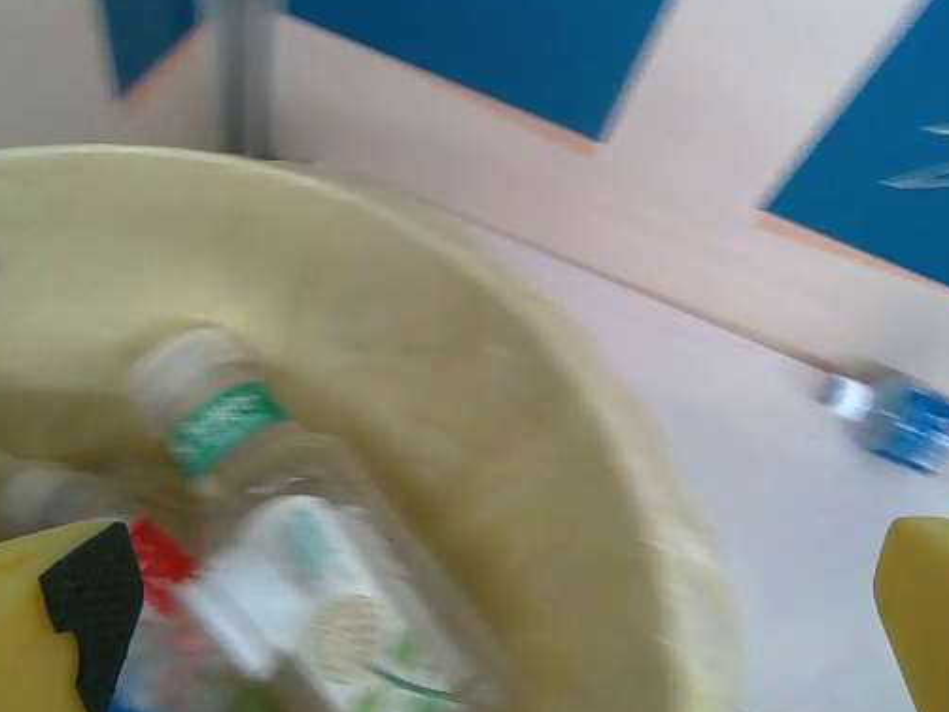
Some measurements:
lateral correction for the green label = left
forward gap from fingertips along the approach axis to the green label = 13.2 cm
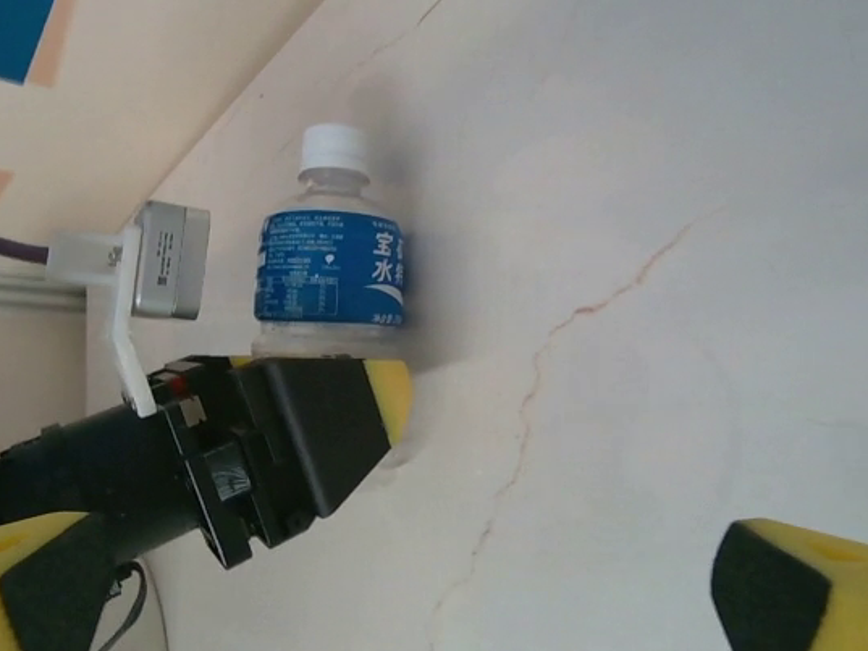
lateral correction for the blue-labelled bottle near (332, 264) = left
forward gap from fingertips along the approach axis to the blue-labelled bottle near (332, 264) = 17.4 cm
